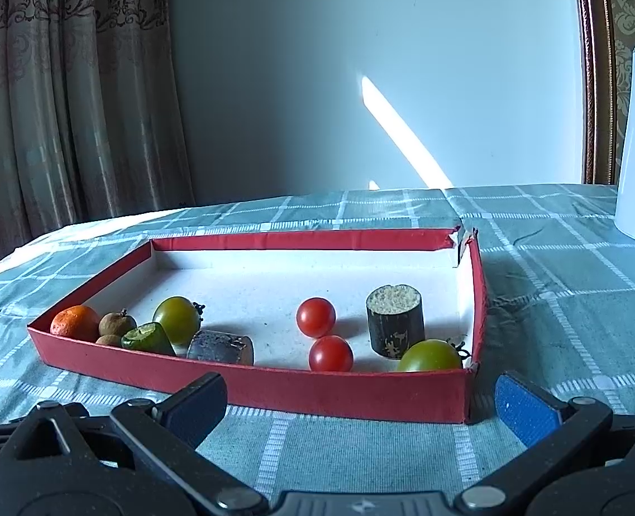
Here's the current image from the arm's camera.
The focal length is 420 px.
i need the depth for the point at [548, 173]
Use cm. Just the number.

93.2

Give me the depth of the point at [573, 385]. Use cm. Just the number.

18.9

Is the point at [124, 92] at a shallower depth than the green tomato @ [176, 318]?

no

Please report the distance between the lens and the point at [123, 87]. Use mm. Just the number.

1104

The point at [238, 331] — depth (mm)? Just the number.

292

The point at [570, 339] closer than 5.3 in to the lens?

no

